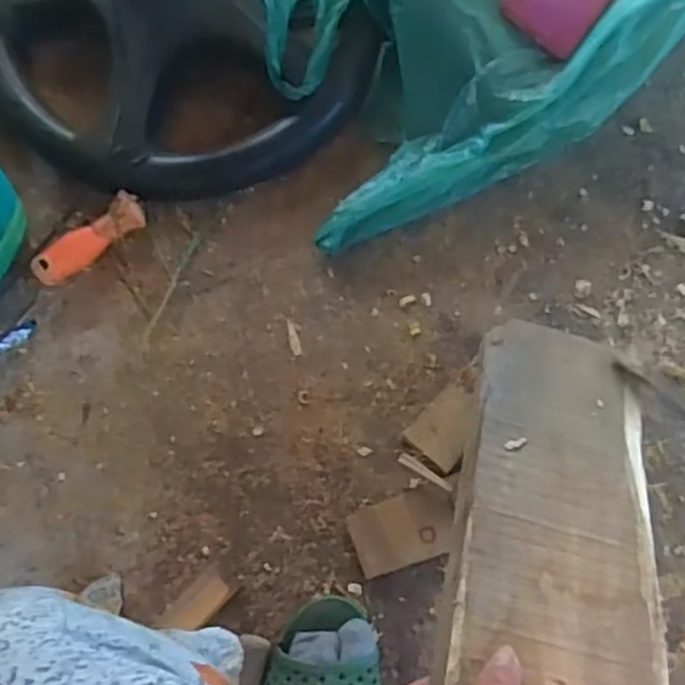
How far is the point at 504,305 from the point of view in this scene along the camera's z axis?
26.17 inches

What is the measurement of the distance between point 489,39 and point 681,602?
507 millimetres

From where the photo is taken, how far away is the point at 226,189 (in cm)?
71.2

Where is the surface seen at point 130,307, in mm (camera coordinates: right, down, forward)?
(-189, -30, 674)

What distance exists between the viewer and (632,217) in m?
0.689

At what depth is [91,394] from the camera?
2.140ft

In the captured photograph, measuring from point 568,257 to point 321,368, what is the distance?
25.1cm

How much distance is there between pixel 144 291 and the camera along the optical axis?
67.7 cm

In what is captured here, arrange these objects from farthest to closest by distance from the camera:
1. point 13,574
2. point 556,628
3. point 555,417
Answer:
1. point 13,574
2. point 555,417
3. point 556,628

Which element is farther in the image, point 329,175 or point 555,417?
point 329,175

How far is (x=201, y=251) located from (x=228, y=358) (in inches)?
4.22

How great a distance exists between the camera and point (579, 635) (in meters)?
0.413

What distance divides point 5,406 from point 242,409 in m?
0.209

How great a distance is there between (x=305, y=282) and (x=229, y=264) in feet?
0.239

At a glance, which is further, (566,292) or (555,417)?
(566,292)

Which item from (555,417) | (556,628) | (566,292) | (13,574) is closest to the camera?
(556,628)

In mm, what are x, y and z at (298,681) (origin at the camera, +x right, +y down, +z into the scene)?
(-33, 260, 544)

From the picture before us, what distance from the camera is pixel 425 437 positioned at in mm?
613

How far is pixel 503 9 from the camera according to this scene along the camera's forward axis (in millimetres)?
652

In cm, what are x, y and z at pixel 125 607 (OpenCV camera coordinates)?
(-17.7, 21.8, 59.4)

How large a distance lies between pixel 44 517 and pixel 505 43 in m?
0.566

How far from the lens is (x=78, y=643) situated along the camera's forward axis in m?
0.267

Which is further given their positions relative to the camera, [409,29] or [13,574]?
[409,29]
